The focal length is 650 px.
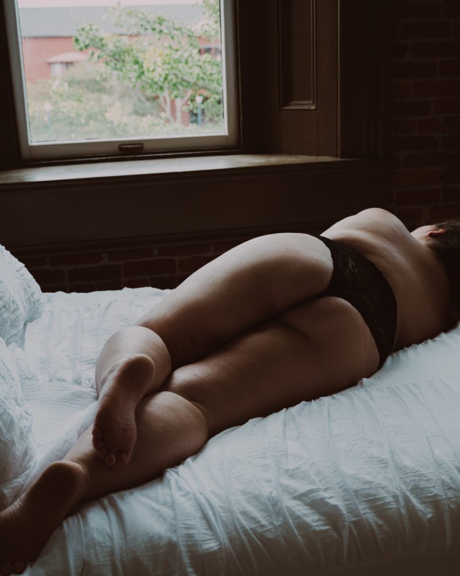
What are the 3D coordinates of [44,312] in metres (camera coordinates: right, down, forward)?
(-0.56, 0.07, 1.96)

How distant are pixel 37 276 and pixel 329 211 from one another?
1307 mm

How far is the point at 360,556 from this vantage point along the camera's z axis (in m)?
0.98

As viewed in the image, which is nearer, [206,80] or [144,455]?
[144,455]

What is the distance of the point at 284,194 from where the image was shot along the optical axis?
2840 millimetres

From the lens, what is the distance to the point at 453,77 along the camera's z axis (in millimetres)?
2883

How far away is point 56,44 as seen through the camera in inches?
114

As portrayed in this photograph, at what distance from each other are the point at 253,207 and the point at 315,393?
1.61 m

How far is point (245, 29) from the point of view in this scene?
2955 millimetres

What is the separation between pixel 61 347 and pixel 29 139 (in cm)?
157

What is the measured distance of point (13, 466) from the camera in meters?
1.01

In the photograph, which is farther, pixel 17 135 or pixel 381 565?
pixel 17 135

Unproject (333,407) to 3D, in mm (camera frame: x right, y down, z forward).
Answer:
(198, 228, 1241)

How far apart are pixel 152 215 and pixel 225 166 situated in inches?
14.8

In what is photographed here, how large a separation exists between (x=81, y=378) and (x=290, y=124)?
1.93 metres

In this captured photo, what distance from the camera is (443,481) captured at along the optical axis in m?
1.05

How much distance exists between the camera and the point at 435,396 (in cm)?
128

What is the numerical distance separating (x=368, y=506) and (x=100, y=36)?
251 cm

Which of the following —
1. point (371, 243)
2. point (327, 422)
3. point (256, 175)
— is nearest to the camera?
point (327, 422)

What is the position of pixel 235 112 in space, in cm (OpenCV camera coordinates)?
(3, -83, 309)

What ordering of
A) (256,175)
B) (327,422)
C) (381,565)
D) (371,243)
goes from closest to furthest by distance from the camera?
(381,565), (327,422), (371,243), (256,175)

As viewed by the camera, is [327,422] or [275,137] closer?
[327,422]

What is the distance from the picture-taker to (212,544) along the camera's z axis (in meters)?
0.95
